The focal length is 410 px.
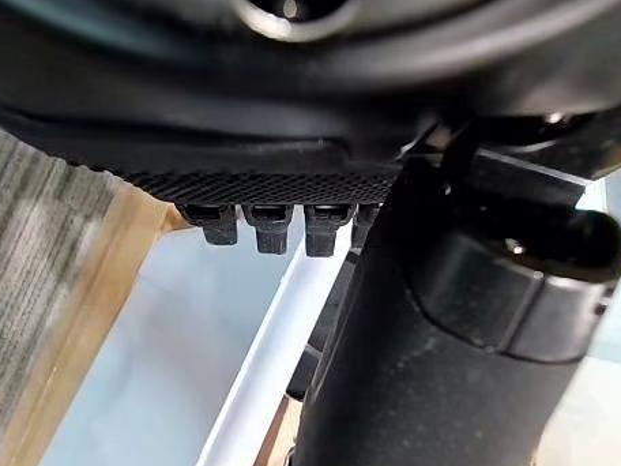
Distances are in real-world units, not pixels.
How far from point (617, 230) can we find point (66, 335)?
0.622 m

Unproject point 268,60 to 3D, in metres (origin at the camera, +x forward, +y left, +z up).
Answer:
(0.049, 0.005, 0.019)

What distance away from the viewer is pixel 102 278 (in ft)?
1.854

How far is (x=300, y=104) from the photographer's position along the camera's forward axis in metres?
0.052

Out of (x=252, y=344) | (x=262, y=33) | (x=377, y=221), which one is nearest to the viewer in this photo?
(x=262, y=33)

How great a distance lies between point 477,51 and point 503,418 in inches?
2.13

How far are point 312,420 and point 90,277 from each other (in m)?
0.585

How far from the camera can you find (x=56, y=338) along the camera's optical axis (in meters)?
0.554

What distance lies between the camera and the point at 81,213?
58.2cm

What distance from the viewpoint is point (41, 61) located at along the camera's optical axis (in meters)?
0.050

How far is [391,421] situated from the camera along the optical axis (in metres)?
0.068

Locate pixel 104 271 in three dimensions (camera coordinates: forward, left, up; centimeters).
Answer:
(57.1, 28.5, -5.6)

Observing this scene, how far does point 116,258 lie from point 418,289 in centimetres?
57.1

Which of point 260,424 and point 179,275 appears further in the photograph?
point 179,275

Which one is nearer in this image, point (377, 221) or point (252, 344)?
point (377, 221)

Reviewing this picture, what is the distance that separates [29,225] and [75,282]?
0.096 meters

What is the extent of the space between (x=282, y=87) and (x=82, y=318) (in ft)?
1.944

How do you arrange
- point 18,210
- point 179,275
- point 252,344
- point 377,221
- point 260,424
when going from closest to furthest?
point 377,221 < point 260,424 < point 252,344 < point 179,275 < point 18,210

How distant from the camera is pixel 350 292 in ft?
0.245

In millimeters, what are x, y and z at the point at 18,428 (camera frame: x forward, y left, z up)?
(513, 380, -254)

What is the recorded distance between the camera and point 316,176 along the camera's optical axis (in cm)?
9.9

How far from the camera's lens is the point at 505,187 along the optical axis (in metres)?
0.062

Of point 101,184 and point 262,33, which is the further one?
point 101,184
